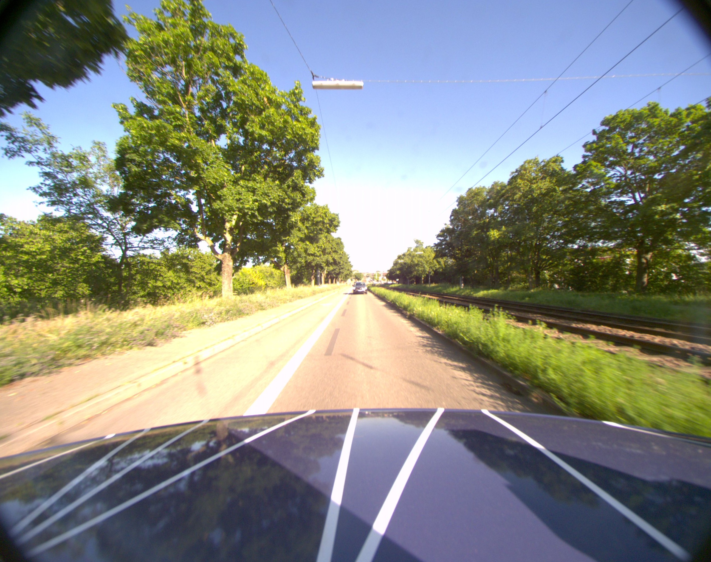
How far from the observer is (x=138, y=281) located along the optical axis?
13.9 m

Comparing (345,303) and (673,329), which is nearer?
(673,329)

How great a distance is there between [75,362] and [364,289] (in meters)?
28.4

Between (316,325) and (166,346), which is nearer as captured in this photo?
(166,346)

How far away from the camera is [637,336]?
6733mm

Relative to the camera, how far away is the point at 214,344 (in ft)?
21.9

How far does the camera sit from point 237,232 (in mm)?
14019

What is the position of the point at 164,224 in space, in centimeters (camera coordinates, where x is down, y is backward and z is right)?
(-243, -1031, -793)

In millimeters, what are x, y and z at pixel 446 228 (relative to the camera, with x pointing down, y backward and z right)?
(-9670, -43534, 15614)

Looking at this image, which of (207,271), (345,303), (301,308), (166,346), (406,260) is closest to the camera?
(166,346)

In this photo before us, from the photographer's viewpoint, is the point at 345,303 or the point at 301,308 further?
the point at 345,303

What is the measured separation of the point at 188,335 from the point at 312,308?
9422 mm

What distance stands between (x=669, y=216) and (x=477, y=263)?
69.5 feet

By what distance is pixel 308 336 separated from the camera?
7.87 meters

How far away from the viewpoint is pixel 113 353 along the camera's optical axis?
5.36 meters

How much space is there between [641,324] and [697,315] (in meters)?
1.34

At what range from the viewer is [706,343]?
6326 mm

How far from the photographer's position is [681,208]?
51.8 feet

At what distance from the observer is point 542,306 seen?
13.3 metres

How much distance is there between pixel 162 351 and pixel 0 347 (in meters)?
2.31

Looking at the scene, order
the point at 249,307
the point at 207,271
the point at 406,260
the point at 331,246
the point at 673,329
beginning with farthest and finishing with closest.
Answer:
the point at 406,260
the point at 207,271
the point at 331,246
the point at 249,307
the point at 673,329

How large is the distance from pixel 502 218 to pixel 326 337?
29856mm

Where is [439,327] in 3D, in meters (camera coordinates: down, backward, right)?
(1.23, -7.10, 2.36)
